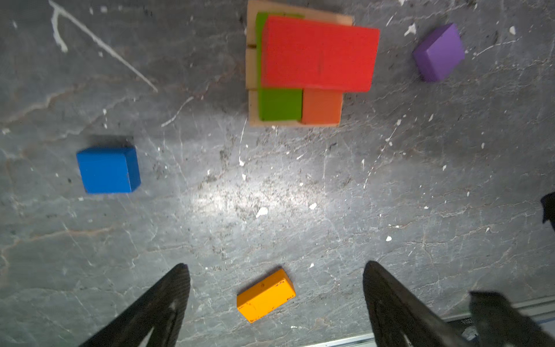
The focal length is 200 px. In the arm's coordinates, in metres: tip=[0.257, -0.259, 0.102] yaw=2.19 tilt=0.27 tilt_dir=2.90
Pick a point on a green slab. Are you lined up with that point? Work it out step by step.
Green slab: pixel (280, 103)
Spot straight below the gripper: (255, 192)
Error right in the picture ≈ 0.016 m
Error up in the picture ≈ 0.074 m
Picture right, in the arm's axes = (cos(yaw), sin(yaw)) = (cos(2.19), sin(2.19)) = (-0.580, 0.814)
Picture up, in the arm's axes = (-sin(yaw), cos(yaw)) = (-0.814, -0.580)
Move = error right × picture right + error up × picture up = 0.016 × (-0.580, 0.814) + 0.074 × (-0.814, -0.580) = (-0.070, -0.030) m
Goal = tip + move = (0.257, -0.259) + (-0.070, -0.030) = (0.187, -0.289) m
Length of the move = √((-0.070)² + (-0.030)²) = 0.076 m
Lined up (within 0.02 m)? 0.076 ≥ 0.02, so no
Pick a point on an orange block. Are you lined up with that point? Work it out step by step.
Orange block: pixel (322, 103)
Spot straight below the gripper: (255, 192)
Error right in the picture ≈ 0.047 m
Error up in the picture ≈ 0.075 m
Picture right, in the arm's axes = (cos(yaw), sin(yaw)) = (cos(2.19), sin(2.19)) = (-0.580, 0.814)
Picture up, in the arm's axes = (-sin(yaw), cos(yaw)) = (-0.814, -0.580)
Move = error right × picture right + error up × picture up = 0.047 × (-0.580, 0.814) + 0.075 × (-0.814, -0.580) = (-0.088, -0.005) m
Goal = tip + move = (0.257, -0.259) + (-0.088, -0.005) = (0.169, -0.264) m
Length of the move = √((-0.088)² + (-0.005)²) = 0.088 m
Lined up (within 0.02 m)? 0.088 ≥ 0.02, so no
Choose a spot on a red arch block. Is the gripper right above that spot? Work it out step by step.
Red arch block: pixel (315, 54)
Spot straight below the gripper: (255, 192)
Error right in the picture ≈ 0.027 m
Error up in the picture ≈ 0.096 m
Picture right, in the arm's axes = (cos(yaw), sin(yaw)) = (cos(2.19), sin(2.19)) = (-0.580, 0.814)
Picture up, in the arm's axes = (-sin(yaw), cos(yaw)) = (-0.814, -0.580)
Move = error right × picture right + error up × picture up = 0.027 × (-0.580, 0.814) + 0.096 × (-0.814, -0.580) = (-0.094, -0.034) m
Goal = tip + move = (0.257, -0.259) + (-0.094, -0.034) = (0.163, -0.293) m
Length of the move = √((-0.094)² + (-0.034)²) = 0.100 m
Lined up (within 0.02 m)? 0.100 ≥ 0.02, so no
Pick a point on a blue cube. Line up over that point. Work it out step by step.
Blue cube: pixel (108, 166)
Spot straight below the gripper: (255, 192)
Error right in the picture ≈ -0.105 m
Error up in the picture ≈ 0.034 m
Picture right, in the arm's axes = (cos(yaw), sin(yaw)) = (cos(2.19), sin(2.19)) = (-0.580, 0.814)
Picture up, in the arm's axes = (-sin(yaw), cos(yaw)) = (-0.814, -0.580)
Move = error right × picture right + error up × picture up = -0.105 × (-0.580, 0.814) + 0.034 × (-0.814, -0.580) = (0.033, -0.105) m
Goal = tip + move = (0.257, -0.259) + (0.033, -0.105) = (0.290, -0.364) m
Length of the move = √(0.033² + (-0.105)²) = 0.110 m
Lined up to begin with (within 0.02 m)? 0.110 ≥ 0.02, so no
